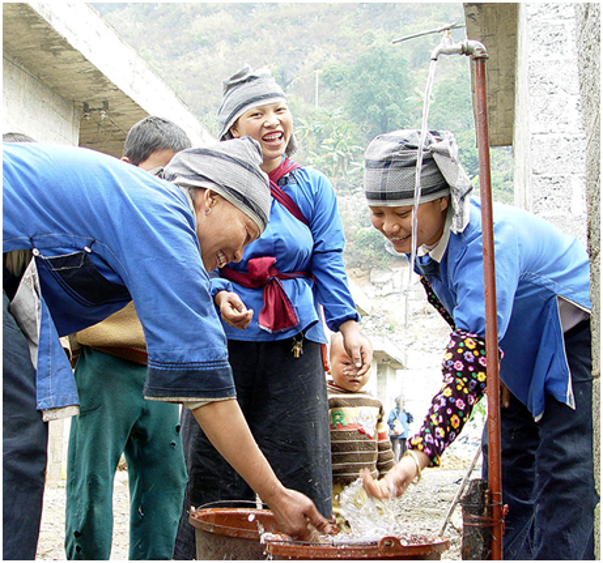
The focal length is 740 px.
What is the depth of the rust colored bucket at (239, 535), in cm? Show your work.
Opposite edges: (193, 530), (279, 530)
True size ≈ 25.9 cm
Size in pixels = 279 - 193 = 86 px
Depth = focal length × true size / size in pixels = 740 × 25.9 / 86 = 222.9 cm
